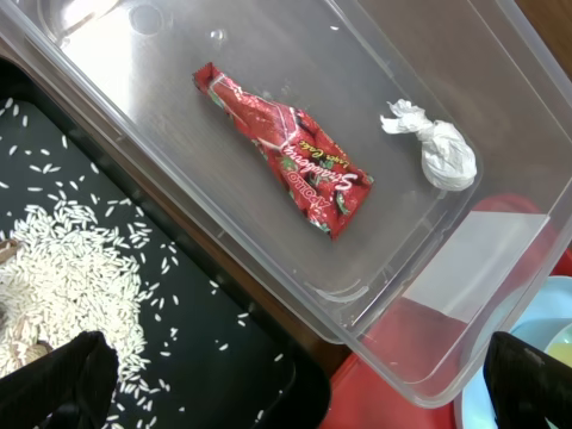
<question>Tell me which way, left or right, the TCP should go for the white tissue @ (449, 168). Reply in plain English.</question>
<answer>Aligning the TCP with the white tissue @ (449, 168) requires a shift to the right.</answer>
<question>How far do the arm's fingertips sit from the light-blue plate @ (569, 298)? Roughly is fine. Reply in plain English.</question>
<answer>The separation between the fingertips and the light-blue plate @ (569, 298) measures 33 centimeters.</answer>
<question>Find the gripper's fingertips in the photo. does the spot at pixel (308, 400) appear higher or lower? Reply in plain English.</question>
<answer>The spot at pixel (308, 400) is lower in the photo.</answer>
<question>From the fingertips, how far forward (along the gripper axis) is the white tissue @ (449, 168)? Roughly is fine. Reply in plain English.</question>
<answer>To be level with the white tissue @ (449, 168), the gripper must still advance 19 centimeters.</answer>
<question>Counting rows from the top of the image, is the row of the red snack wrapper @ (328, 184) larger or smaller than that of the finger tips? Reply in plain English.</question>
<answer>The row number is smaller for the red snack wrapper @ (328, 184).</answer>
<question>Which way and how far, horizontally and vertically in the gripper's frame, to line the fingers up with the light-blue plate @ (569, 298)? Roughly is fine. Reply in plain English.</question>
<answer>In the tool frame, pointing the fingers straight at the light-blue plate @ (569, 298) calls for a shift of 23 centimeters right and 14 centimeters down.</answer>
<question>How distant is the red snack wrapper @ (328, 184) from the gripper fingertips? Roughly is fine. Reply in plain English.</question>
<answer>Straight-line range from the fingertips to the red snack wrapper @ (328, 184): 17 centimeters.</answer>
